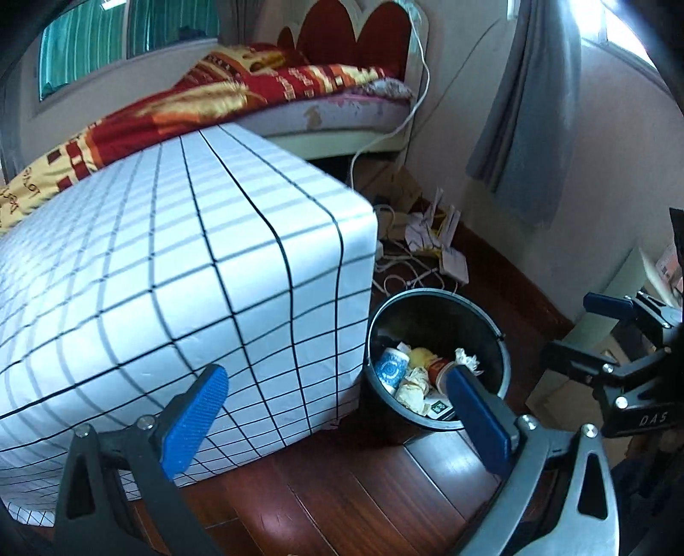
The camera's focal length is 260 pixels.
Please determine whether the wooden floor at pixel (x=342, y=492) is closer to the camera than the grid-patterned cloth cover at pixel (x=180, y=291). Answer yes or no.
no
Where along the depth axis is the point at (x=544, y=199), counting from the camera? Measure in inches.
18.1 in
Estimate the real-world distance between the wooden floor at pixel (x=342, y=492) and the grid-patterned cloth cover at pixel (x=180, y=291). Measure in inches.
18.6 in
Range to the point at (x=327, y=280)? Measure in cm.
20.8 cm
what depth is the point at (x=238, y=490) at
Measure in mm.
374 mm
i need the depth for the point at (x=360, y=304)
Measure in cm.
25.2 cm
